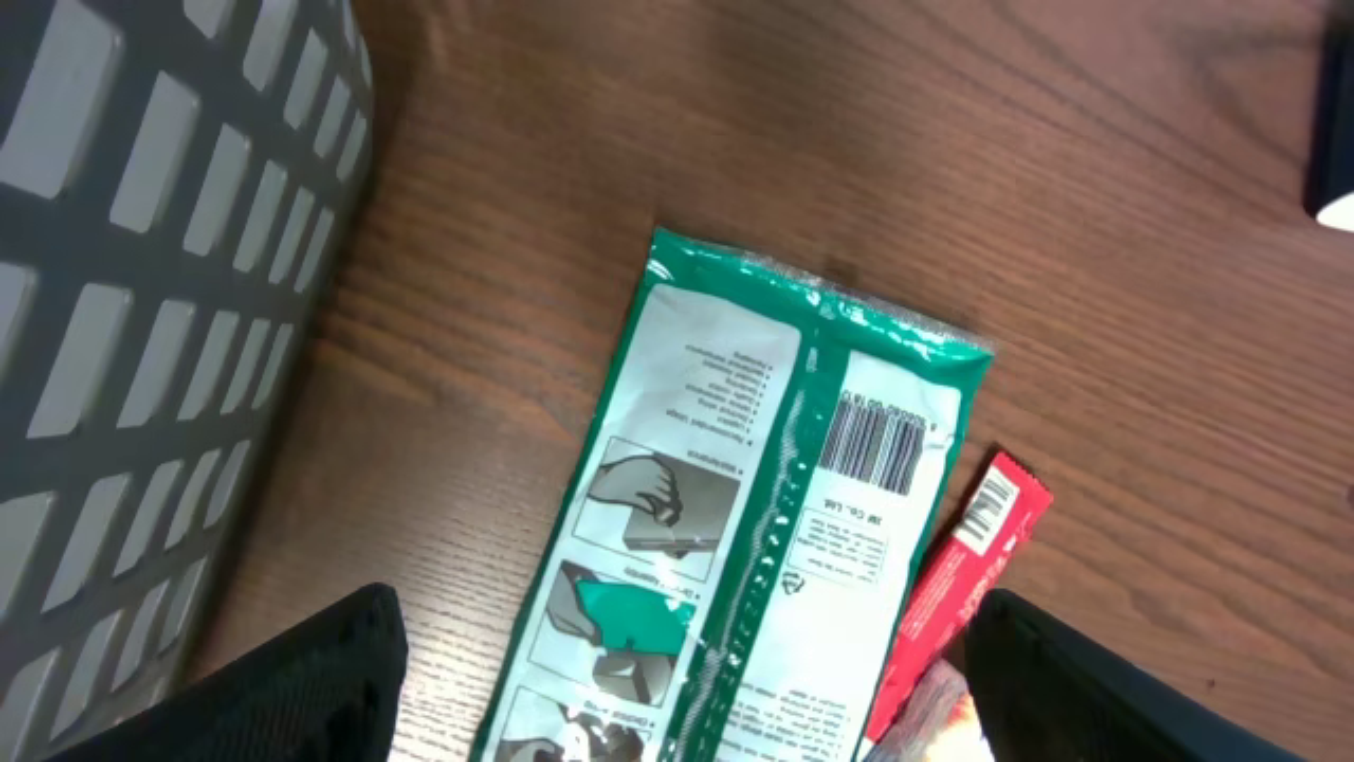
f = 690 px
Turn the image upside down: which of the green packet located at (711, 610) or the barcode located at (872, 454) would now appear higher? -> the green packet
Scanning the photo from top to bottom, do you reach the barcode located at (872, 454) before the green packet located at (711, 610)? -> yes
